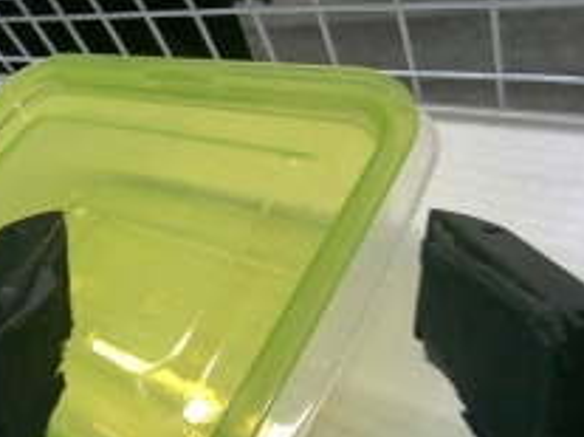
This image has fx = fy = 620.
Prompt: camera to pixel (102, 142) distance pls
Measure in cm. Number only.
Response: 19.2

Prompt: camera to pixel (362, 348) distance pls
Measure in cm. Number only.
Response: 15.8

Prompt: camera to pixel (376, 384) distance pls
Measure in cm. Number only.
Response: 15.1

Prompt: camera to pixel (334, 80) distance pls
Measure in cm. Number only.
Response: 15.1

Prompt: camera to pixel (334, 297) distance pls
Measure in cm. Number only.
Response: 11.3

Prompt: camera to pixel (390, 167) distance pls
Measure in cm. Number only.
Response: 12.9

